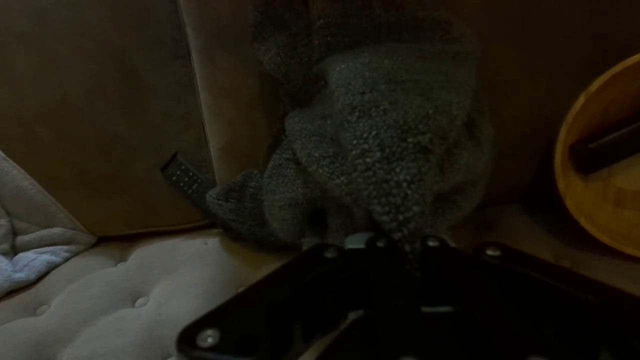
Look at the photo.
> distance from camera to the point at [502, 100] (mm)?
549
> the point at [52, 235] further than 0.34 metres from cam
Yes.
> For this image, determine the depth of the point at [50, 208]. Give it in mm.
651
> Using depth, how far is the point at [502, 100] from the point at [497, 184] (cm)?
14.2
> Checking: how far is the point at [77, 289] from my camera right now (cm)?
60.7
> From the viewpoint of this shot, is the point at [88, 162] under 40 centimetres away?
No.
